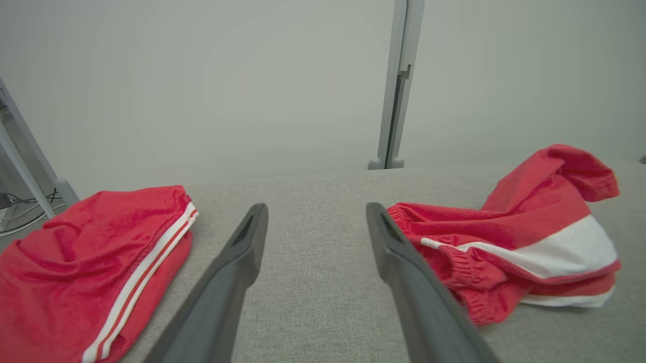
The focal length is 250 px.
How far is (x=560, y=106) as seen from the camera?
2.438ft

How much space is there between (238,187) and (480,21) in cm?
71.1

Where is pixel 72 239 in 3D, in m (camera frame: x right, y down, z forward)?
(-0.238, 0.045, 0.224)

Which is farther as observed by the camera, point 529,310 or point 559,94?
point 559,94

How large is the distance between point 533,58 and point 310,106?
63.2cm

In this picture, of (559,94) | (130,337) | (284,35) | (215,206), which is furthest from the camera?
(559,94)

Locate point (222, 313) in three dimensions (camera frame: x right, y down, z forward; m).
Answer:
(-0.026, 0.031, 0.063)

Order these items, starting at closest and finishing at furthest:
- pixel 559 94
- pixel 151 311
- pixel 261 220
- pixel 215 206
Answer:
pixel 261 220 < pixel 151 311 < pixel 215 206 < pixel 559 94

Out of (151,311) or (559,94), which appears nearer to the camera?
(151,311)

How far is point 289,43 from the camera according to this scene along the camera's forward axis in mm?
595

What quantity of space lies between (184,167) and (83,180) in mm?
316

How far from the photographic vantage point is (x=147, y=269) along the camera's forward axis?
8.79 inches

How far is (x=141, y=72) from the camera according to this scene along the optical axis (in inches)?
23.19

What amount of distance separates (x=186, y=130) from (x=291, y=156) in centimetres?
29.7

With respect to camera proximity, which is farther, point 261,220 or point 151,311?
point 151,311

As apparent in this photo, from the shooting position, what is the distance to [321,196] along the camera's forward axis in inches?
14.69

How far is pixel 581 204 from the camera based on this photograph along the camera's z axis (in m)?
0.21

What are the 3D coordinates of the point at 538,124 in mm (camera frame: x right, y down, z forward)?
(684, -218, 770)

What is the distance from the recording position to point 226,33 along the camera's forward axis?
0.57 metres

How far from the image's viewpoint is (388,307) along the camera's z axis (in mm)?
215

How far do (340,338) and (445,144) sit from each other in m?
0.74

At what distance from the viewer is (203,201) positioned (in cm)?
36.7

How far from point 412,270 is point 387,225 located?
2.3 cm
